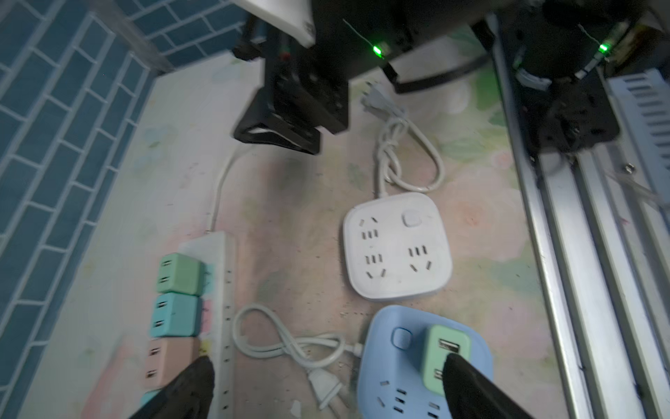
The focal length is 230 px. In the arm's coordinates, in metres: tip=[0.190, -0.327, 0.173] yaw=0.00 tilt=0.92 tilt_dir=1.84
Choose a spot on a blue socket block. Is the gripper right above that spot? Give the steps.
Blue socket block: at (384, 366)
Going straight down, the gripper lands at: (372, 350)
Error right in the picture ≈ 0.010 m
Error up in the picture ≈ -0.012 m
Picture right, in the arm's axes = (cos(yaw), sin(yaw)) = (cos(0.00), sin(0.00)) = (1.000, 0.000)
Picture up, in the arm's axes = (-sin(yaw), cos(yaw)) = (0.000, 1.000)
Move = error right × picture right + error up × picture up = 0.010 × (1.000, 0.000) + (-0.012) × (0.000, 1.000) = (0.010, -0.012) m
Target = tip + move = (0.190, -0.327) + (0.010, -0.012) = (0.200, -0.339) m
Distance to move = √(0.010² + (-0.012)²) = 0.016 m
Lined up (within 0.02 m)? 0.016 < 0.02, so yes
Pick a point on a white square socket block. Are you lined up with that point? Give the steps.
White square socket block: at (397, 246)
Going straight down, the gripper lands at: (372, 350)
Error right in the picture ≈ 0.033 m
Error up in the picture ≈ 0.087 m
Picture right, in the arm's axes = (cos(yaw), sin(yaw)) = (cos(0.00), sin(0.00)) = (1.000, 0.000)
Picture up, in the arm's axes = (-sin(yaw), cos(yaw)) = (0.000, 1.000)
Move = error right × picture right + error up × picture up = 0.033 × (1.000, 0.000) + 0.087 × (0.000, 1.000) = (0.033, 0.087) m
Target = tip + move = (0.190, -0.327) + (0.033, 0.087) = (0.223, -0.240) m
Distance to move = √(0.033² + 0.087²) = 0.093 m
Lined up (within 0.02 m)? 0.093 ≥ 0.02, so no
